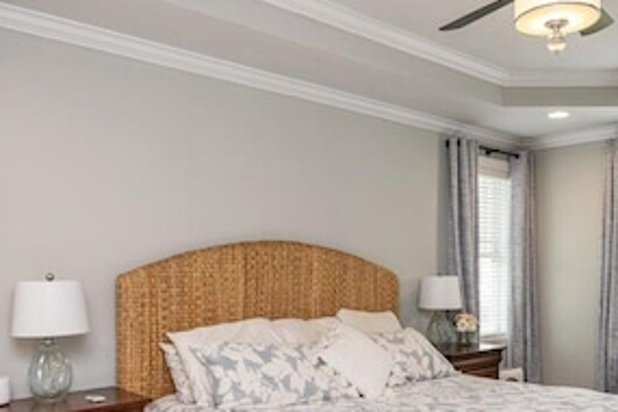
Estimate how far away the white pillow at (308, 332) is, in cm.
377.7
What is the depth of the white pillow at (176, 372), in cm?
326.0
